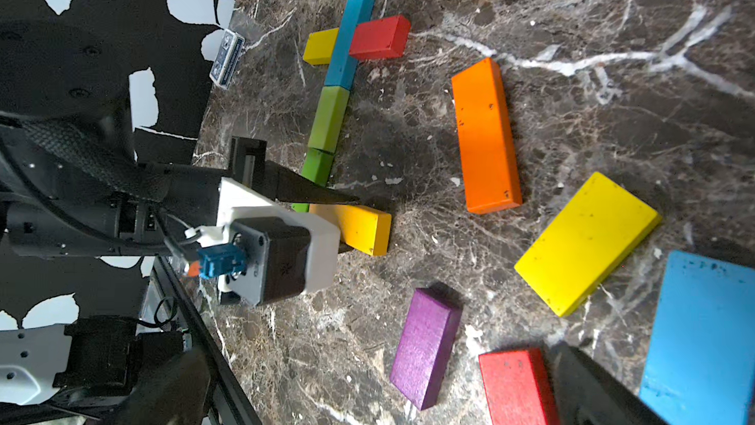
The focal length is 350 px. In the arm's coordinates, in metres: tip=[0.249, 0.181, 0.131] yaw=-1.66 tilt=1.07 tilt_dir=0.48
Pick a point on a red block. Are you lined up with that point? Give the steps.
Red block: at (513, 371)
Going straight down, the gripper lands at: (535, 345)
Offset right in the picture ≈ -0.012 m
Offset up in the picture ≈ -0.012 m
Picture right, in the arm's axes = (cos(yaw), sin(yaw)) = (cos(-1.66), sin(-1.66)) = (-0.089, -0.996)
Picture up, in the arm's axes = (-sin(yaw), cos(yaw)) = (0.996, -0.089)
Move = offset right * picture right + offset up * picture up = -0.012 * (-0.089, -0.996) + (-0.012) * (0.996, -0.089) = (-0.011, 0.013) m
Goal = tip + move = (0.249, 0.181) + (-0.011, 0.013) = (0.238, 0.194) m
Distance to move = sqrt((-0.011)^2 + 0.013^2) = 0.017 m
Lined up (within 0.02 m)? 0.017 < 0.02, so yes
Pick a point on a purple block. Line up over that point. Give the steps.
Purple block: at (424, 343)
Going straight down, the gripper lands at: (535, 345)
Offset right in the picture ≈ -0.067 m
Offset up in the picture ≈ -0.003 m
Picture right, in the arm's axes = (cos(yaw), sin(yaw)) = (cos(-1.66), sin(-1.66)) = (-0.089, -0.996)
Picture up, in the arm's axes = (-sin(yaw), cos(yaw)) = (0.996, -0.089)
Move = offset right * picture right + offset up * picture up = -0.067 * (-0.089, -0.996) + (-0.003) * (0.996, -0.089) = (0.003, 0.067) m
Goal = tip + move = (0.249, 0.181) + (0.003, 0.067) = (0.252, 0.248) m
Distance to move = sqrt(0.003^2 + 0.067^2) = 0.067 m
Lined up already (within 0.02 m)? 0.067 >= 0.02, so no
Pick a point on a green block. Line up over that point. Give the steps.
Green block: at (331, 107)
Going straight down, the gripper lands at: (535, 345)
Offset right in the picture ≈ -0.162 m
Offset up in the picture ≈ 0.186 m
Picture right, in the arm's axes = (cos(yaw), sin(yaw)) = (cos(-1.66), sin(-1.66)) = (-0.089, -0.996)
Picture up, in the arm's axes = (-sin(yaw), cos(yaw)) = (0.996, -0.089)
Move = offset right * picture right + offset up * picture up = -0.162 * (-0.089, -0.996) + 0.186 * (0.996, -0.089) = (0.200, 0.145) m
Goal = tip + move = (0.249, 0.181) + (0.200, 0.145) = (0.449, 0.326) m
Distance to move = sqrt(0.200^2 + 0.145^2) = 0.247 m
Lined up already (within 0.02 m)? 0.247 >= 0.02, so no
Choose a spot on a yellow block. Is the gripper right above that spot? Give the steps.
Yellow block: at (606, 221)
Going straight down, the gripper lands at: (535, 345)
Offset right in the picture ≈ 0.041 m
Offset up in the picture ≈ 0.049 m
Picture right, in the arm's axes = (cos(yaw), sin(yaw)) = (cos(-1.66), sin(-1.66)) = (-0.089, -0.996)
Picture up, in the arm's axes = (-sin(yaw), cos(yaw)) = (0.996, -0.089)
Move = offset right * picture right + offset up * picture up = 0.041 * (-0.089, -0.996) + 0.049 * (0.996, -0.089) = (0.045, -0.045) m
Goal = tip + move = (0.249, 0.181) + (0.045, -0.045) = (0.294, 0.136) m
Distance to move = sqrt(0.045^2 + (-0.045)^2) = 0.064 m
Lined up (within 0.02 m)? 0.064 >= 0.02, so no
